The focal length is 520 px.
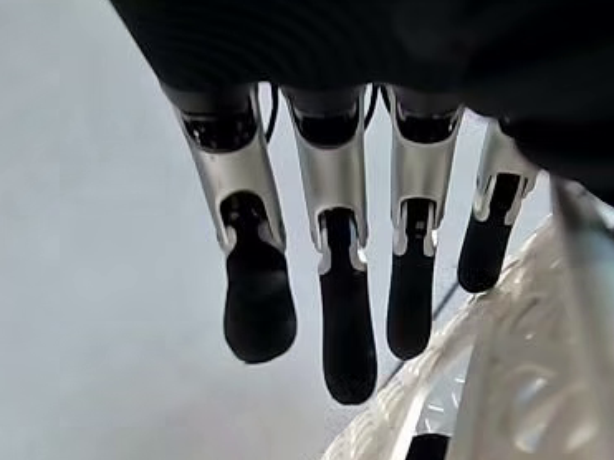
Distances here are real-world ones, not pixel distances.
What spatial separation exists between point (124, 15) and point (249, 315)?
44mm

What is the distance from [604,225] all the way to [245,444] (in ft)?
1.496

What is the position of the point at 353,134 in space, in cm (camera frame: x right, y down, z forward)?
(1.1, -2.2, 12.7)

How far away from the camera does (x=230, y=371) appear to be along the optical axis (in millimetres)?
506

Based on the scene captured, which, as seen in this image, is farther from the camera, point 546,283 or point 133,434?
point 133,434

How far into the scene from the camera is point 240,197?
0.388ft

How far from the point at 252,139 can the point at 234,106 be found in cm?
1.0

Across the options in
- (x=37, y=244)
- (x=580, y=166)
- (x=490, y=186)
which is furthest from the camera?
(x=37, y=244)

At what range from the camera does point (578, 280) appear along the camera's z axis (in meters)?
0.076

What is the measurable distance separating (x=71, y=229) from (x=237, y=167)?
527 mm

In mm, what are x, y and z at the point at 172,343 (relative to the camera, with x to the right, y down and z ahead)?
(-131, 113, 526)

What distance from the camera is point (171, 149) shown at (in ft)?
2.054

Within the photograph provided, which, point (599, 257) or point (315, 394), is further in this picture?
point (315, 394)

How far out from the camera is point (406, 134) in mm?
126

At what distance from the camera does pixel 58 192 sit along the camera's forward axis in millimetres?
614

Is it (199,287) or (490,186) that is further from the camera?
(199,287)

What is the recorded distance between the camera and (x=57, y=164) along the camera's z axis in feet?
2.065

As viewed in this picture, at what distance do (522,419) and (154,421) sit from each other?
475 millimetres

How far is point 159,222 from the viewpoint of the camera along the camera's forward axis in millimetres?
587

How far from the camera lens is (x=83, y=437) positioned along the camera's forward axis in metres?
0.494

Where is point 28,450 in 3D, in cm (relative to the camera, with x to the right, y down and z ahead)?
(-25.3, 20.4, 49.3)

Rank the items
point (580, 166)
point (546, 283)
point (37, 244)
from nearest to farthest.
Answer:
point (580, 166)
point (546, 283)
point (37, 244)

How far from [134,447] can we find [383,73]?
49.4 centimetres
